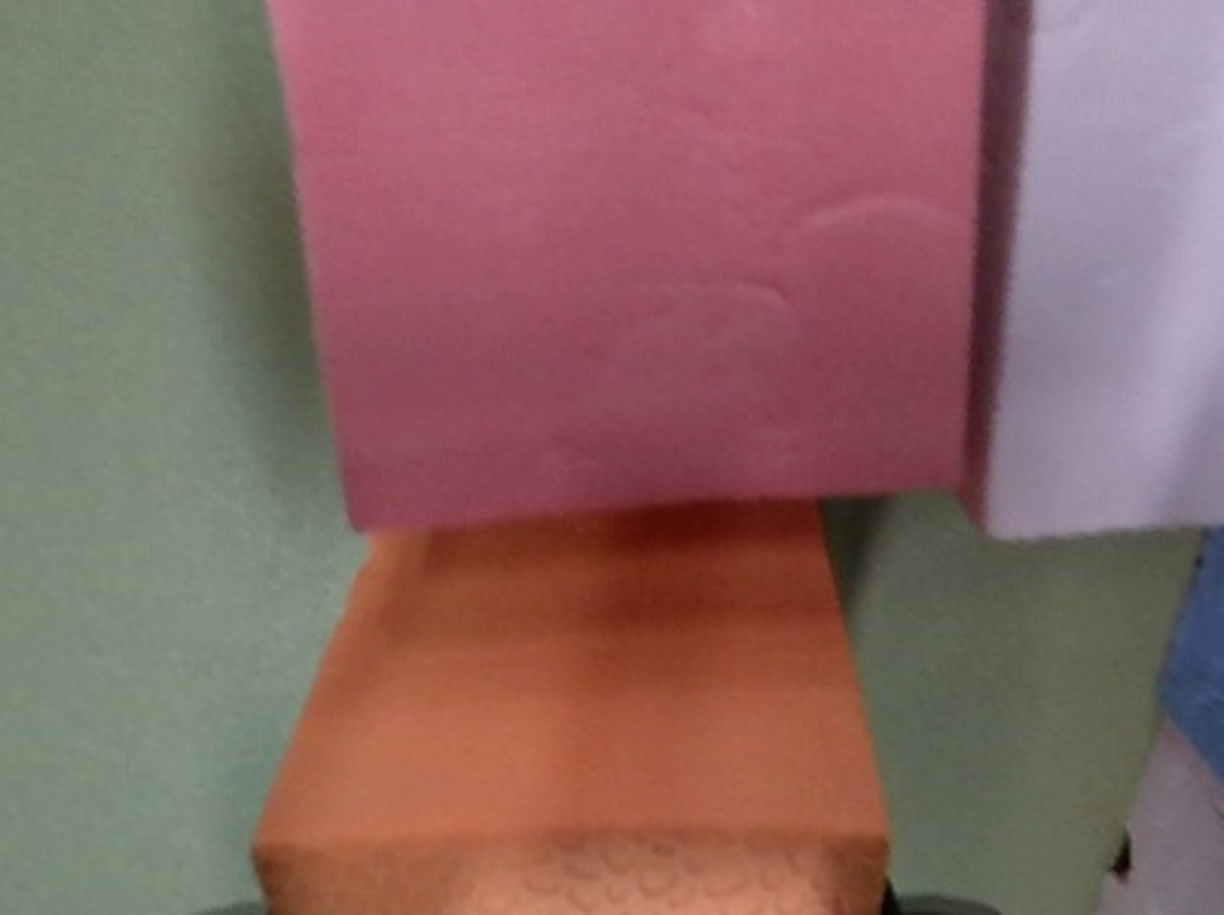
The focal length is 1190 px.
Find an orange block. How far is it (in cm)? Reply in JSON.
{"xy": [569, 846], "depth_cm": 10.8}
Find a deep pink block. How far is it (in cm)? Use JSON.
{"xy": [636, 108], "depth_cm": 10.0}
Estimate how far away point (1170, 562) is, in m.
0.19
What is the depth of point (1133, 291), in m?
0.11
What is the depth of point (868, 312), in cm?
10.8
